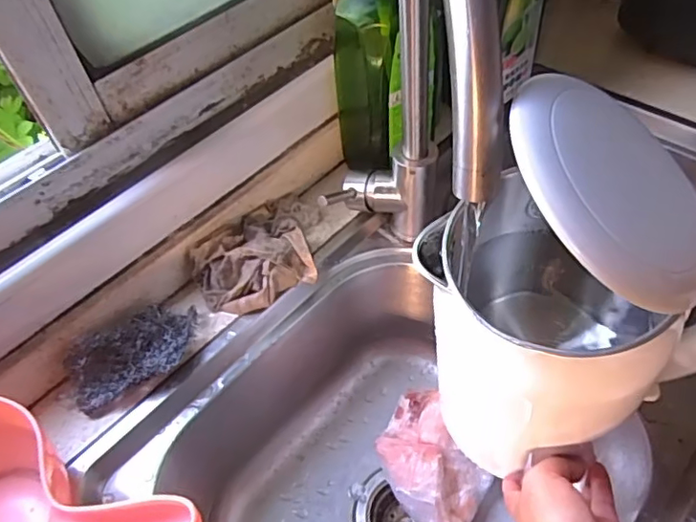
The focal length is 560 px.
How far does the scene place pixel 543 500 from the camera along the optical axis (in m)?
0.346

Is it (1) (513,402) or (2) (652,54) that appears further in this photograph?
(2) (652,54)

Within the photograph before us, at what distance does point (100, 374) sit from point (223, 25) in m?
0.335

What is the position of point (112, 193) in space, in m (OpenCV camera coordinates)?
(-0.211, -0.060, 0.502)

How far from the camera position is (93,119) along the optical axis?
46.8 cm

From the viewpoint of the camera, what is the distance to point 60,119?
1.464 ft

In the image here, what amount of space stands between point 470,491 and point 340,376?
19.7 centimetres

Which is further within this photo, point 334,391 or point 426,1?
point 334,391

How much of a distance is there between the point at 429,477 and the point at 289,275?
24.3cm

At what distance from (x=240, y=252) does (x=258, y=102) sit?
15.8 centimetres

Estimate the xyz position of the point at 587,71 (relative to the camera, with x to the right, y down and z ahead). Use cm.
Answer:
(31.0, -24.6, 72.5)

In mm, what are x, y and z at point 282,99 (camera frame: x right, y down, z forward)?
(-68, -166, 579)

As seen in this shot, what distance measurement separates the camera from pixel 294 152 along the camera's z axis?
0.603m

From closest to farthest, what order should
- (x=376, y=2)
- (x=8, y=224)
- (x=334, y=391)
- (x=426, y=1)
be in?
1. (x=426, y=1)
2. (x=8, y=224)
3. (x=376, y=2)
4. (x=334, y=391)

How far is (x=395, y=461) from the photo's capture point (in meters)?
0.571

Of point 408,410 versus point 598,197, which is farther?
point 408,410

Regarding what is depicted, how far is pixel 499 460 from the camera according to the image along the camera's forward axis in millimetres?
462

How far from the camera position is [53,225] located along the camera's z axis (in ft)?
1.548

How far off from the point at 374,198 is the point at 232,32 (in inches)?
8.16

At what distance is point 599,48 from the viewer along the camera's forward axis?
74.1 centimetres

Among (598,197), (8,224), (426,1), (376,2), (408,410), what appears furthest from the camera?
(408,410)

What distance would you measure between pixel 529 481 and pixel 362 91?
421 mm

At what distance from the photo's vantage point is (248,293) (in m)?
0.537
